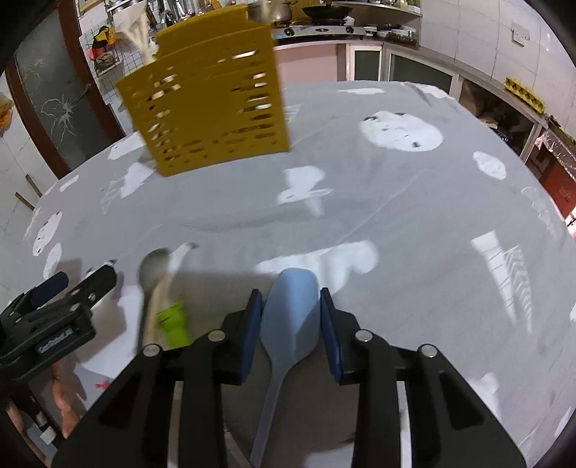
* **distance camera to the spot at <172, 260>:** 0.154 metres
* **distance camera to the spot at <358, 133>:** 0.217 metres
* **distance camera to the spot at <209, 116>:** 0.174 metres
* **distance camera to the spot at <330, 387>:** 0.099 metres
